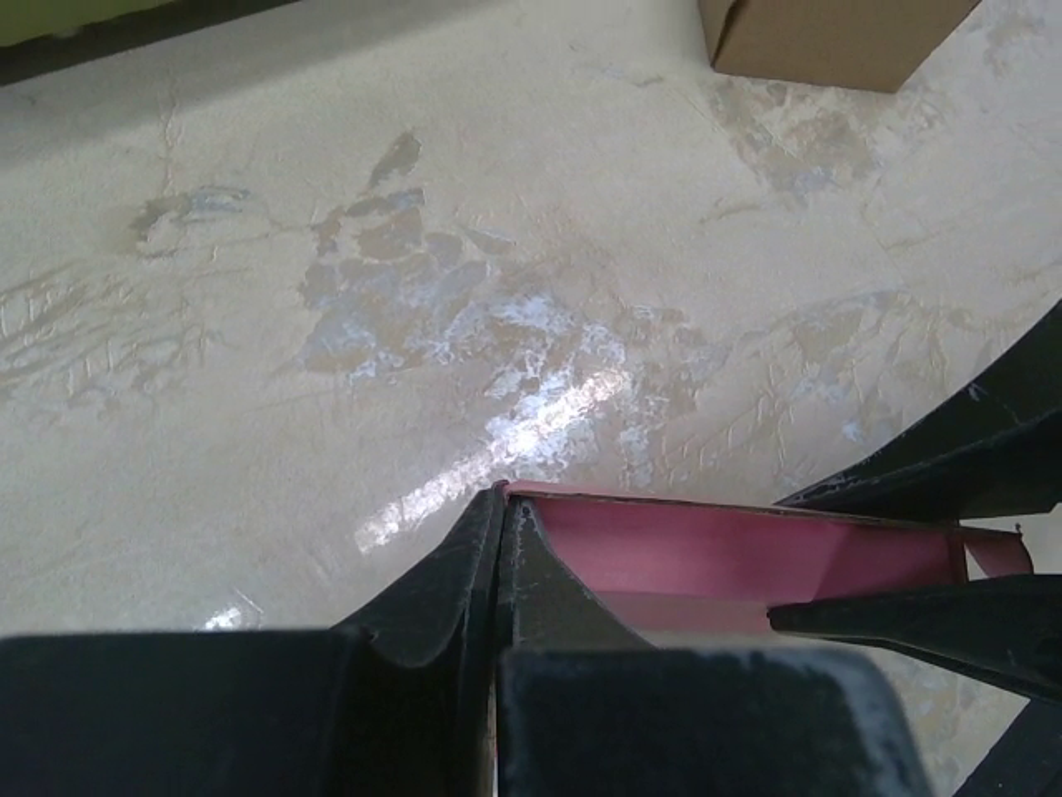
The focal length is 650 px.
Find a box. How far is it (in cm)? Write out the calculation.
Position in the image: (827, 42)
Edge pixels: (707, 45), (936, 45)
Apparent size = 936 - 707 = 229 px
True size: about 11.4 cm
Distance = focal length * true size / apparent size = 650 * 11.4 / 229 = 32.4 cm
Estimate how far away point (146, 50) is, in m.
0.269
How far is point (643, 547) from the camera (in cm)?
15.2
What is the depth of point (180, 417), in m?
0.225
